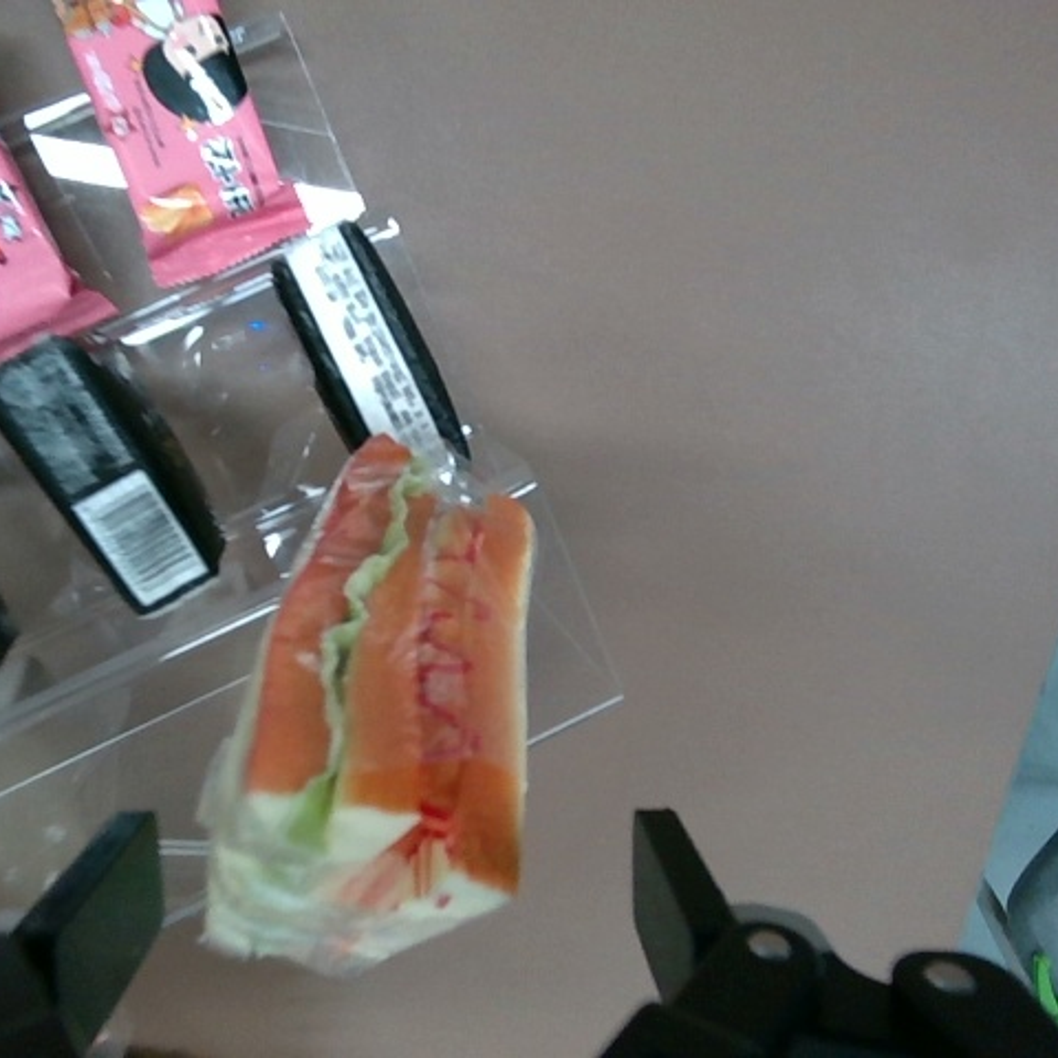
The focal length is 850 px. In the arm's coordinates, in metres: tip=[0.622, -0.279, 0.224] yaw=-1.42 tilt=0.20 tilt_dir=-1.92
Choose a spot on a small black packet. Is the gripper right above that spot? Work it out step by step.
Small black packet: at (78, 419)
Spot straight below the gripper: (404, 821)
Gap right in the picture ≈ -0.071 m
Gap up in the picture ≈ 0.067 m
Picture right, in the arm's axes = (cos(yaw), sin(yaw)) = (cos(-1.42), sin(-1.42)) = (0.150, -0.989)
Picture up, in the arm's axes = (-sin(yaw), cos(yaw)) = (0.989, 0.150)
Move = gap right × picture right + gap up × picture up = -0.071 × (0.150, -0.989) + 0.067 × (0.989, 0.150) = (0.056, 0.080) m
Goal = tip + move = (0.622, -0.279) + (0.056, 0.080) = (0.678, -0.199) m
Distance to move = √(0.056² + 0.080²) = 0.098 m
Lined up (within 0.02 m)? 0.098 ≥ 0.02, so no
